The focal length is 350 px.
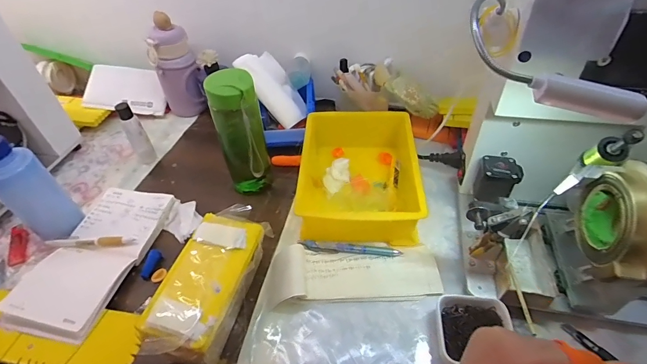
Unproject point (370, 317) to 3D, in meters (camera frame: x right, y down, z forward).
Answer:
(0.059, 0.167, 0.439)

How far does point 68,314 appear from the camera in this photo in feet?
1.466

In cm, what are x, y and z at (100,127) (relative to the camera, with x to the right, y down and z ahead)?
(-48.1, -11.7, 76.5)

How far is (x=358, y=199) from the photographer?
1.767 feet

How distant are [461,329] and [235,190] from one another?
0.400 meters

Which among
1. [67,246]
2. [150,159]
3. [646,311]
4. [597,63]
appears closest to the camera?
[597,63]

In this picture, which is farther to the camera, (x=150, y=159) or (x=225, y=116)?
(x=150, y=159)

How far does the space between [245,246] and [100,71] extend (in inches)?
24.07

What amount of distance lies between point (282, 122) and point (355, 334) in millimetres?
389

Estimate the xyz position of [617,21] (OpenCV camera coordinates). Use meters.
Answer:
(0.266, -0.145, 0.321)

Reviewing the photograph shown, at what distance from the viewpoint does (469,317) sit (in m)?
0.412

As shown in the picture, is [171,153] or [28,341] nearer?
[28,341]

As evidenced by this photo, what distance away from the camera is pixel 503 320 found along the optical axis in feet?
1.337

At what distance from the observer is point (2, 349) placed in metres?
0.433

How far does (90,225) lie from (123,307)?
0.160m

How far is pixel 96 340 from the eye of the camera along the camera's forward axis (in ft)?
1.430

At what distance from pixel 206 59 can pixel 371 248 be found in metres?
0.486

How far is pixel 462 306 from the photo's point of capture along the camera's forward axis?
1.392ft

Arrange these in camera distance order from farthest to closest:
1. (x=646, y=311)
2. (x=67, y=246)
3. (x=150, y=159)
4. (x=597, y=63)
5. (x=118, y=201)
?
1. (x=150, y=159)
2. (x=118, y=201)
3. (x=67, y=246)
4. (x=646, y=311)
5. (x=597, y=63)

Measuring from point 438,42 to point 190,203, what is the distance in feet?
1.878

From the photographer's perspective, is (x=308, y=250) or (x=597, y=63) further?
(x=308, y=250)

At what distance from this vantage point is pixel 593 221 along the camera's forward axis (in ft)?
1.191

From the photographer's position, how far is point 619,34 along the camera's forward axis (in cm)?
32.5
